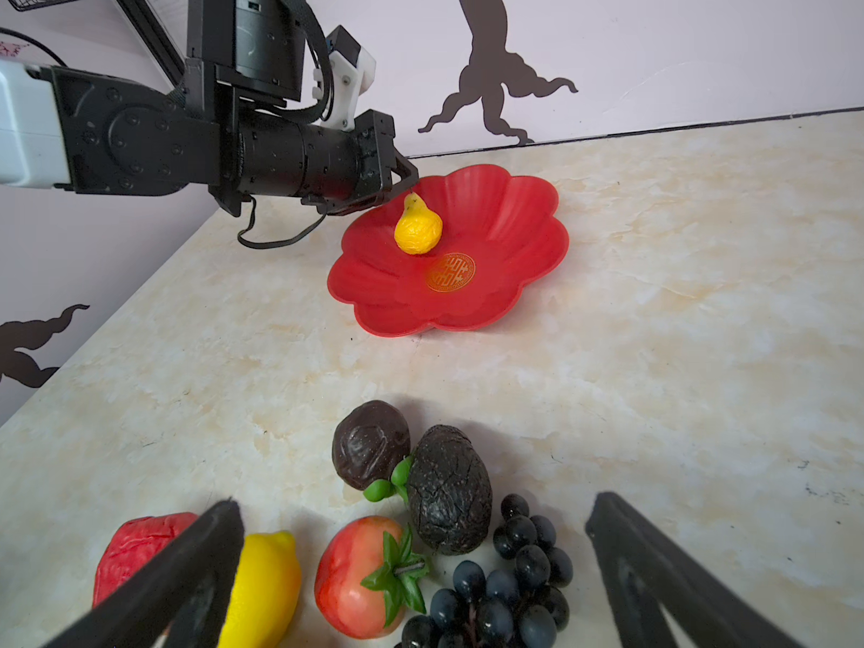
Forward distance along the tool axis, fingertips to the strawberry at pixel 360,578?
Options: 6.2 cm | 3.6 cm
6.2 cm

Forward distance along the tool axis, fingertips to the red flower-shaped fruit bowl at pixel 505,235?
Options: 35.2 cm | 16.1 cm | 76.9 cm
35.2 cm

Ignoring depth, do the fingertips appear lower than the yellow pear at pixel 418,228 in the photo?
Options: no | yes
yes

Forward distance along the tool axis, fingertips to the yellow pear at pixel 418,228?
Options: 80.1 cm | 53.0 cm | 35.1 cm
35.1 cm

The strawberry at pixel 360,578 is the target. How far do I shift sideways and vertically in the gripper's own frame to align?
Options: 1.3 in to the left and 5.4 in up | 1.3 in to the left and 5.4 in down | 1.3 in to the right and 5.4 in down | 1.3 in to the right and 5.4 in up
1.3 in to the left and 5.4 in down

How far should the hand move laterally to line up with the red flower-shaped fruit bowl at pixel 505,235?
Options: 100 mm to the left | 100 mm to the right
100 mm to the right

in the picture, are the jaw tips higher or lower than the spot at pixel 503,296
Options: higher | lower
lower

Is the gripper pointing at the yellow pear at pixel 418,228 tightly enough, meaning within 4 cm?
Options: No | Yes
Yes

